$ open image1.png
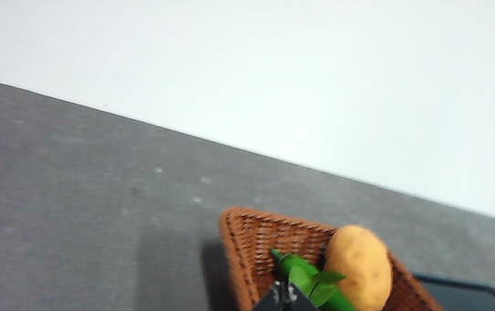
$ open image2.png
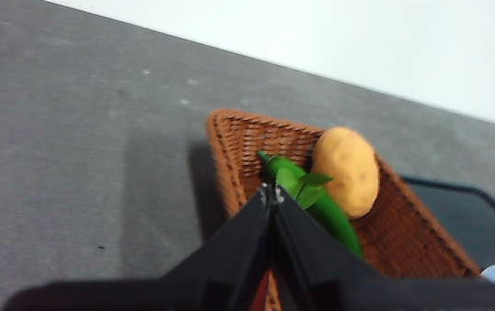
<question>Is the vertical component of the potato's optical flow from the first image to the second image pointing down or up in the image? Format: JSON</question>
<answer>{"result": "up"}</answer>
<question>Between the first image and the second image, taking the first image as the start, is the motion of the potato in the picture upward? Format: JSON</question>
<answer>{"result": "yes"}</answer>
